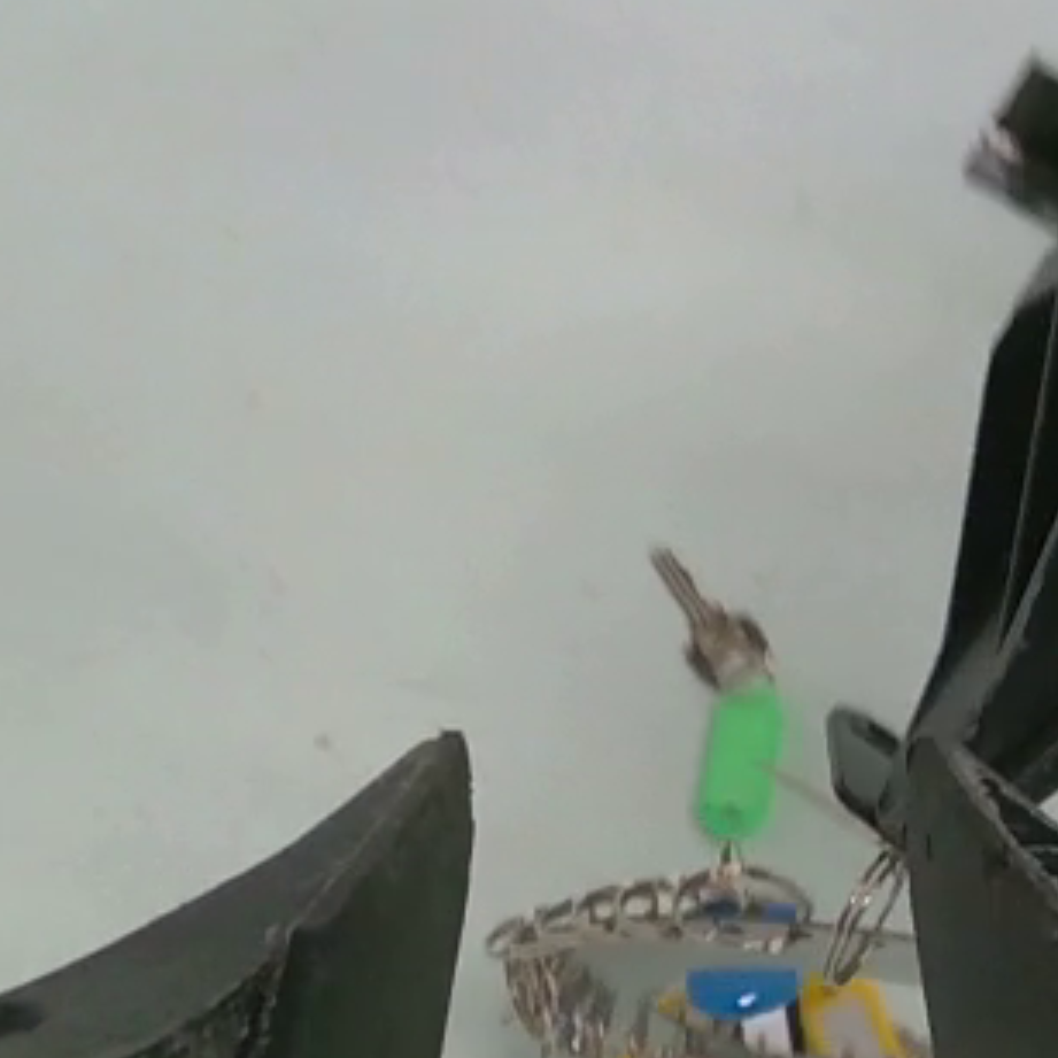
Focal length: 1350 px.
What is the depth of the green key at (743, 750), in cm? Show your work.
Actual size ≈ 4.9 cm
Edges: (729, 838), (755, 681)
Size in pixels = sqrt((755 - 729)^2 + (838 - 681)^2) = 159 px
Depth = focal length * actual size / size in pixels = 1350 * 4.9 / 159 = 41.6 cm
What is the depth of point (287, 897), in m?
0.099
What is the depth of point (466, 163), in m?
0.522
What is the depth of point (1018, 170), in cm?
18.2
